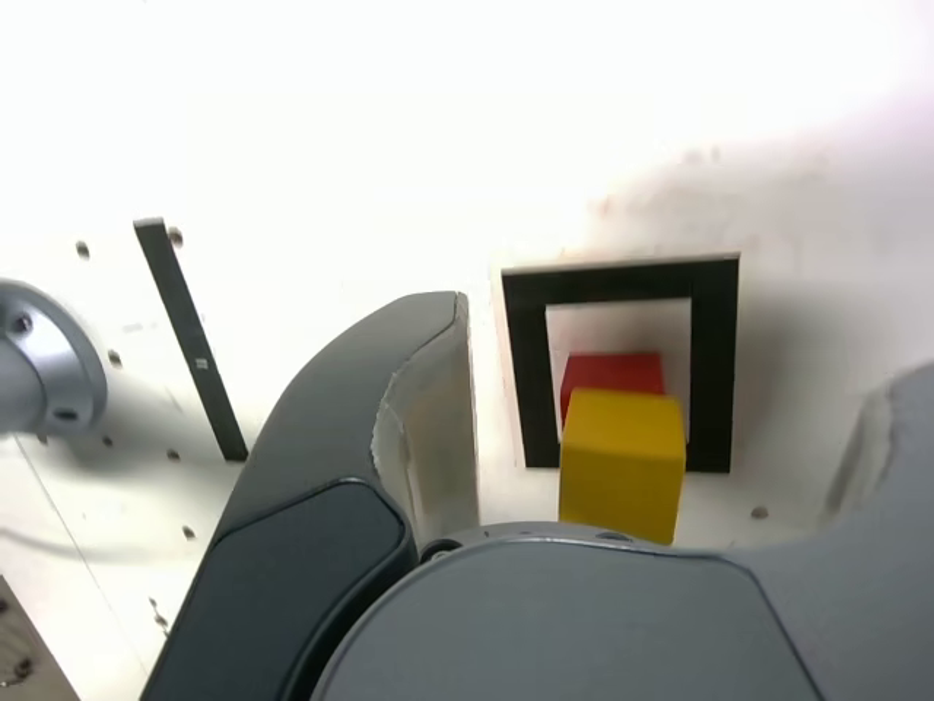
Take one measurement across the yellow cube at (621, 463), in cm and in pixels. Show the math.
Physical span ~ 4.0 cm
Edge pixels: (560, 455), (683, 472)
Span in the image = sqrt((683 - 560)**2 + (472 - 455)**2) = 124 px
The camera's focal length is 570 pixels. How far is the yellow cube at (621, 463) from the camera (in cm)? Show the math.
Depth = focal length * physical span / span in the image = 570 * 4.0 / 124 = 18.4 cm
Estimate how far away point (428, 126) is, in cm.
23.6
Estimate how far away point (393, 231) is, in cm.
26.0
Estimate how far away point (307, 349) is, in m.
0.301
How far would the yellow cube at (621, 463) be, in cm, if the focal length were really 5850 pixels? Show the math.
Depth = focal length * physical span / span in the image = 5850 * 4.0 / 124 = 188.7 cm
